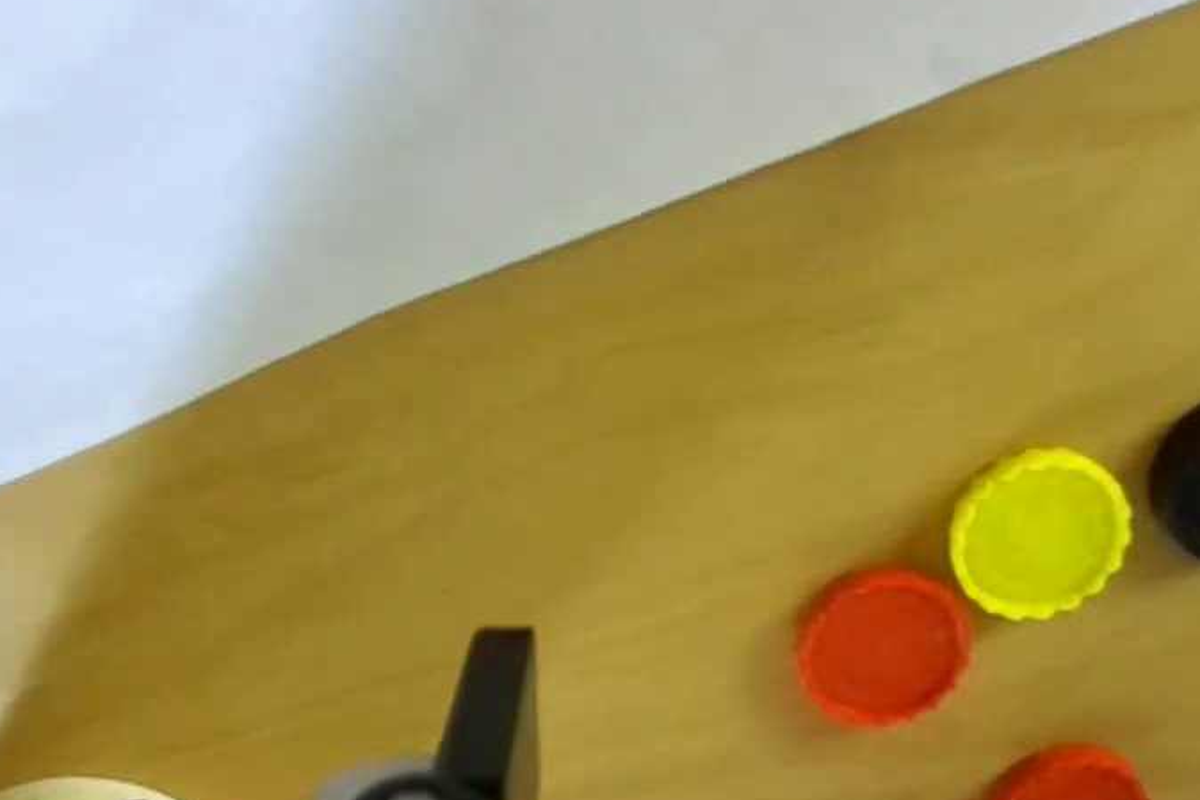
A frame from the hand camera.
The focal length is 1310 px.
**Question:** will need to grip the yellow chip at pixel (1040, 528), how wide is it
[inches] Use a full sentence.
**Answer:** To grasp the yellow chip at pixel (1040, 528), the gripper must open about 1.3 inches.

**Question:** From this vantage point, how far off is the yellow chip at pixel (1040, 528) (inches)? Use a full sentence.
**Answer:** The distance from the camera to the yellow chip at pixel (1040, 528) is 9.1 inches.

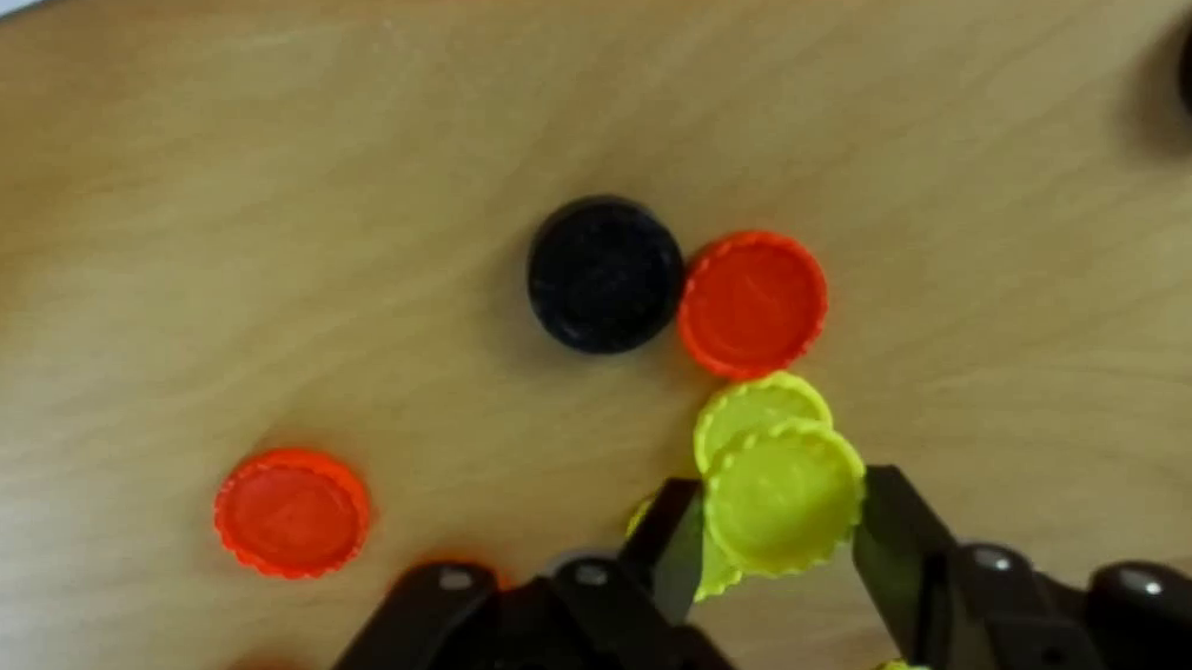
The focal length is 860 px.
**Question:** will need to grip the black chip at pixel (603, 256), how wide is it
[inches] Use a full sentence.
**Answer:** To grasp the black chip at pixel (603, 256), the gripper must open about 1.3 inches.

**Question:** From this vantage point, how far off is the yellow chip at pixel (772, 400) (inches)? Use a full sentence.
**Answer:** The distance from the camera to the yellow chip at pixel (772, 400) is 7.8 inches.

